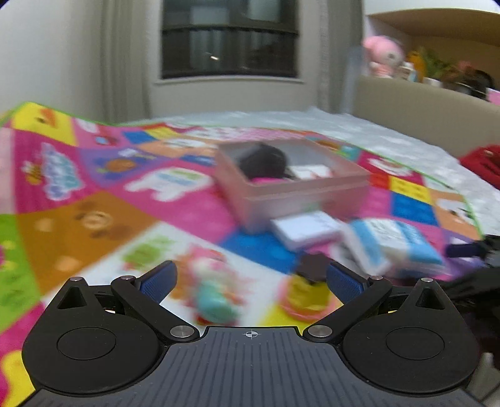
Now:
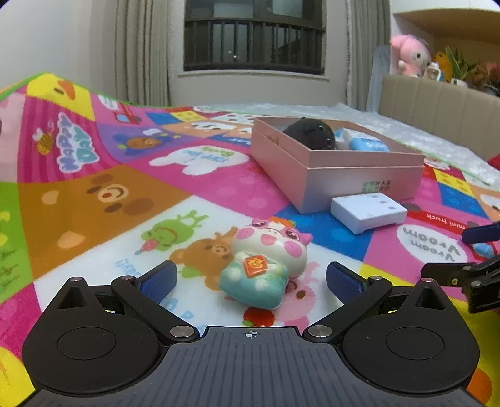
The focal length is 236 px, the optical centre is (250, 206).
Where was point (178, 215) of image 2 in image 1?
[150, 240]
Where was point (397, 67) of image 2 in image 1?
[369, 68]
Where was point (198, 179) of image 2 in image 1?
[167, 205]
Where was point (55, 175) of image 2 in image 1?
[46, 203]
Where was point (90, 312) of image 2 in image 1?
on the gripper
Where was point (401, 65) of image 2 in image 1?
[373, 66]
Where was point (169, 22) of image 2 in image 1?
[145, 31]
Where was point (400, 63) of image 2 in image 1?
[373, 64]
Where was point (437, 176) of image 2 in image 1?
[392, 184]
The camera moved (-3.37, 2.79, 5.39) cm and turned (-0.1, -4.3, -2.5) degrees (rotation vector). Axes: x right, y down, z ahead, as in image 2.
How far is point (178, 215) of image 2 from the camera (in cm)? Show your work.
Match in image 1: (150, 240)
Lens distortion: too large to triangulate
Depth by eye ≈ 22.9 cm
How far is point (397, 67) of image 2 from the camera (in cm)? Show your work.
Match in image 1: (369, 68)
Lens distortion: too large to triangulate
Depth by eye ≈ 123.6 cm
